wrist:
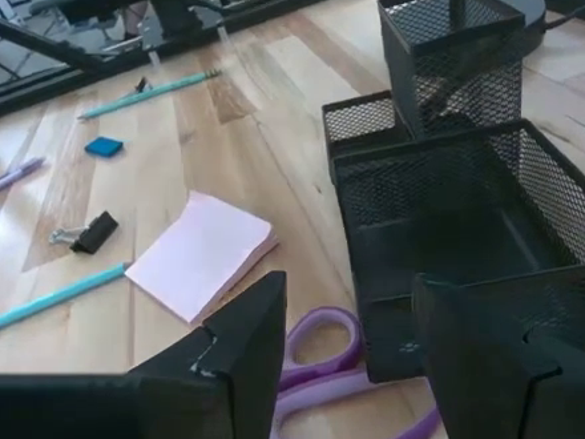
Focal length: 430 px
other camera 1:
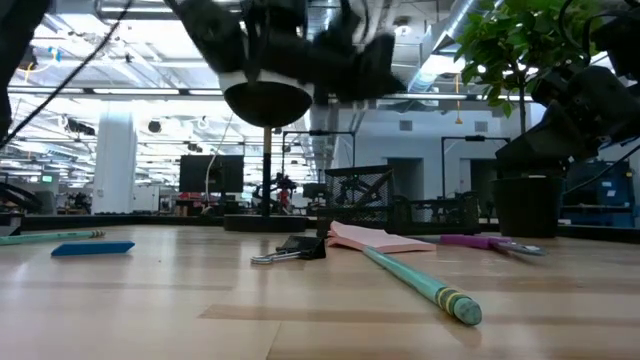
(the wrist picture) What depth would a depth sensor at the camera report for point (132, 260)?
Maybe 30.6 centimetres.
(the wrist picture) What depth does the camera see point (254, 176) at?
Depth: 34.4 centimetres.
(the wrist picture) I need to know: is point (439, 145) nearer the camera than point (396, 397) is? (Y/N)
N
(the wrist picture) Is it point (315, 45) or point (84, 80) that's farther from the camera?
Point (84, 80) is further.
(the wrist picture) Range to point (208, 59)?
About 59.1 centimetres from the camera.
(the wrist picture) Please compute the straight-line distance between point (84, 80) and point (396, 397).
Just about 63.9 centimetres.
